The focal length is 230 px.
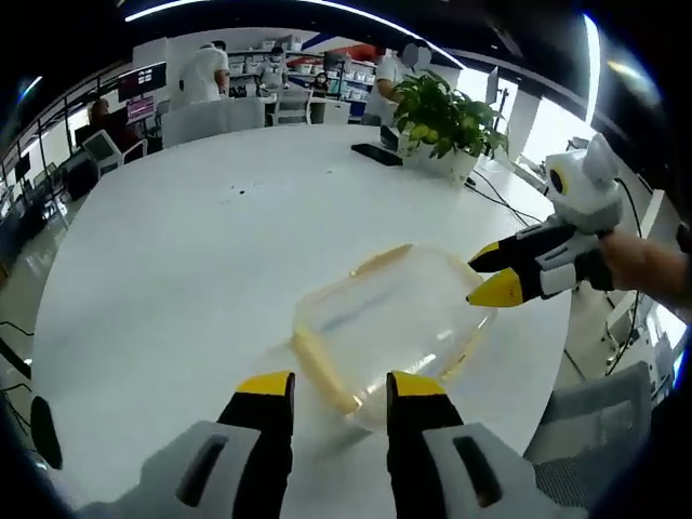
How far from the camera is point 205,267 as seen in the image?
25.2cm

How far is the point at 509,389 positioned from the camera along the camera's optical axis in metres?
0.191

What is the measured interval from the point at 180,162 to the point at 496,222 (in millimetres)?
902

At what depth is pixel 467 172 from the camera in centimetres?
58.0

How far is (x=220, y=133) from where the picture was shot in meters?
0.737

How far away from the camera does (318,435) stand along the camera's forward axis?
15.1 cm

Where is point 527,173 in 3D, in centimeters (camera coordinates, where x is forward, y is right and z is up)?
(214.6, 252.7, 129.3)

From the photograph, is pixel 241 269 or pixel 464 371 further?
pixel 241 269

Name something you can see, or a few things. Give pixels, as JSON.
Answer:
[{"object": "clear container", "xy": [388, 325]}]

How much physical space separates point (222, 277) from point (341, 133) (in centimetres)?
83.3

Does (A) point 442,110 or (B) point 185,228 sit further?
(A) point 442,110

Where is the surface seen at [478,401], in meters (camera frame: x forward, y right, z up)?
(0.182, 0.146, -0.143)

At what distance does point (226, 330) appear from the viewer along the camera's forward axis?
0.664 ft

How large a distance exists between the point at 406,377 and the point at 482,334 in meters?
0.209

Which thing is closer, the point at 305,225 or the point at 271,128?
the point at 305,225

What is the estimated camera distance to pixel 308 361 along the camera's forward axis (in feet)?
0.615

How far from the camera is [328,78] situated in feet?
10.929

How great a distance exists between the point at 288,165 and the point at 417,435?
22.05 inches
